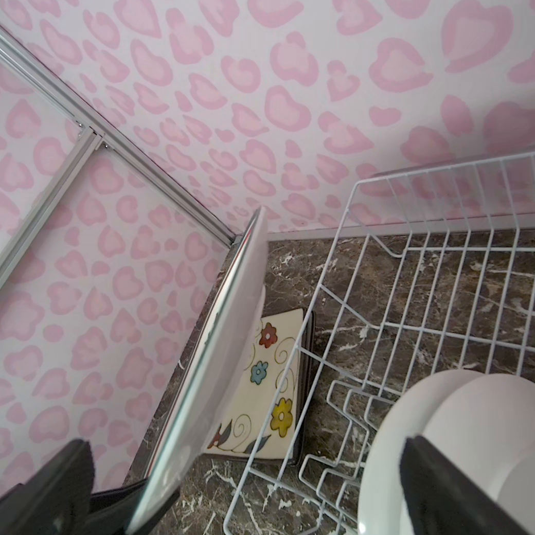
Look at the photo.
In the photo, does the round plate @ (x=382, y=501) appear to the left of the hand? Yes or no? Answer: No
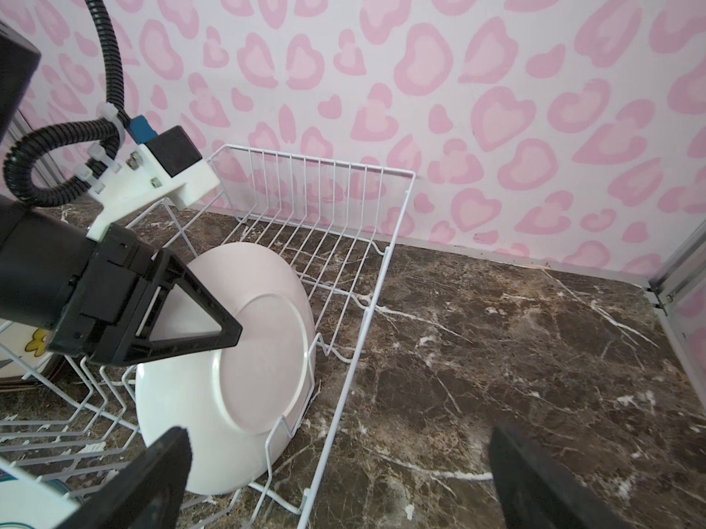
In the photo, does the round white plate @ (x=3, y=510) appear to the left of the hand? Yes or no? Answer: Yes
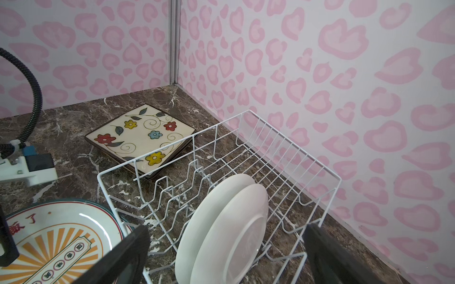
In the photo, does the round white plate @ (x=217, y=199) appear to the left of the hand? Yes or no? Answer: Yes
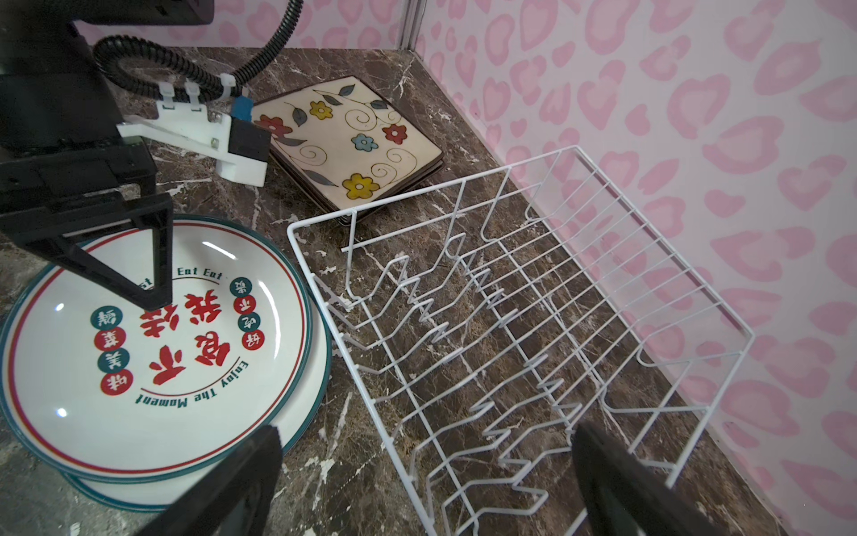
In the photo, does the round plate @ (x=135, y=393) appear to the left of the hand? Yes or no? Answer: Yes
